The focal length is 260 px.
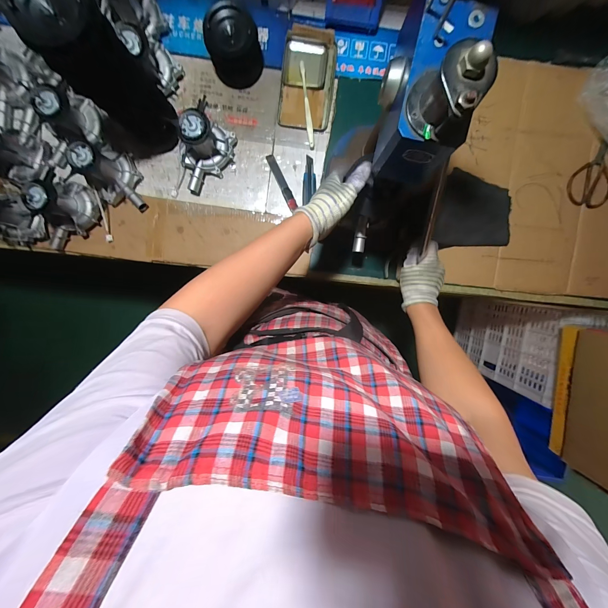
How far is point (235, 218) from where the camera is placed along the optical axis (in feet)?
2.058

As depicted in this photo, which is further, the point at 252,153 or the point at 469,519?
the point at 252,153

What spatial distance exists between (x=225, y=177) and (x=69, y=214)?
342mm

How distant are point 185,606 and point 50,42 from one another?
0.614 meters

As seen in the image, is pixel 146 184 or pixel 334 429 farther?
pixel 146 184

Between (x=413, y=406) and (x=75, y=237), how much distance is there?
2.556ft

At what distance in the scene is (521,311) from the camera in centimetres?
96.8

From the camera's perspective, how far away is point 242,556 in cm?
11.5

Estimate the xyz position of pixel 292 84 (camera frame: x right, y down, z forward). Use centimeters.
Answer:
(-2.6, -50.2, 59.7)

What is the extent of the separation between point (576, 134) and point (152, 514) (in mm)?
1007

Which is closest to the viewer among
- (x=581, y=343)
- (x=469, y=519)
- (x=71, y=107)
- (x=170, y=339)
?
(x=469, y=519)

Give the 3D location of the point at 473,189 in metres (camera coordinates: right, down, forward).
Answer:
(0.401, -0.270, 0.616)

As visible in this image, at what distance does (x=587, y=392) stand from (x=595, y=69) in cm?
77.8

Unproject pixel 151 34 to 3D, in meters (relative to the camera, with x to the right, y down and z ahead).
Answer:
(-0.328, -0.580, 0.561)

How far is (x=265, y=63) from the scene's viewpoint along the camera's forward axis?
1.957ft

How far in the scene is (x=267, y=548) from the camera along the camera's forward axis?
11.8 cm

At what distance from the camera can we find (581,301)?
66.6cm

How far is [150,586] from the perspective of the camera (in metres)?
0.103

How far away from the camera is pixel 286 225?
1.149ft

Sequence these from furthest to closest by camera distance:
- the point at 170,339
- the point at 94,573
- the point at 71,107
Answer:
the point at 71,107 > the point at 170,339 > the point at 94,573

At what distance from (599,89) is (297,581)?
1.034m

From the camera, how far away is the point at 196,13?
594mm

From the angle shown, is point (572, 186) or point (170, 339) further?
point (572, 186)
